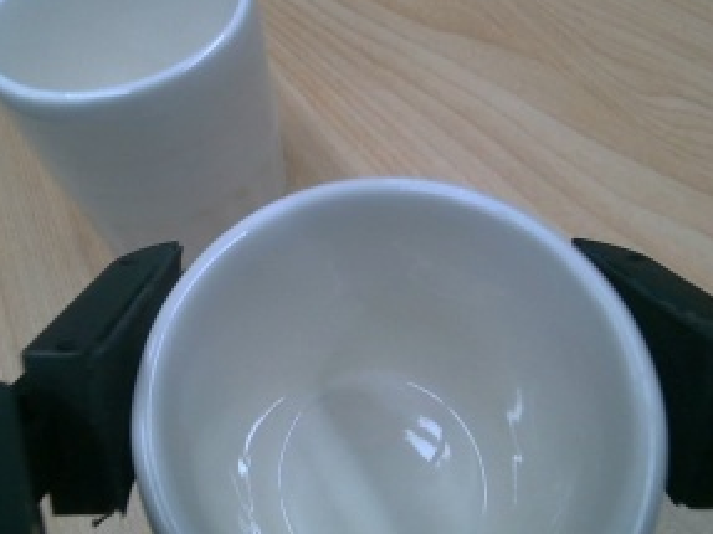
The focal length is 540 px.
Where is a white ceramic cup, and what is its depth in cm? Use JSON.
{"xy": [120, 50], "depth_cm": 14.6}
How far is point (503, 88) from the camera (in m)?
0.196
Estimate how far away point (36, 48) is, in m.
0.130
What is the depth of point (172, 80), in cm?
10.4
